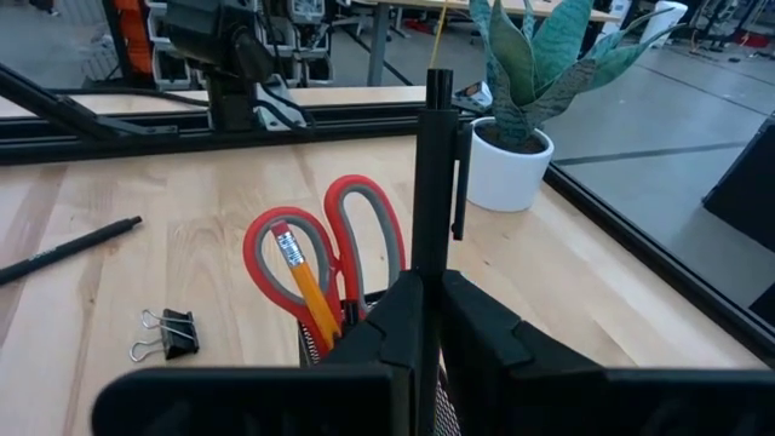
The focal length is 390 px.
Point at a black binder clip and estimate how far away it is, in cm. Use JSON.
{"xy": [178, 339], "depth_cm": 26.2}
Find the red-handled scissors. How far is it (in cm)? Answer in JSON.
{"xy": [351, 183], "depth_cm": 18.0}
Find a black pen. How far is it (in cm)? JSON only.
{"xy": [12, 273], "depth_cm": 29.1}
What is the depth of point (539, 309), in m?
0.339
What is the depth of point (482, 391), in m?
0.066
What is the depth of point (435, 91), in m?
0.093
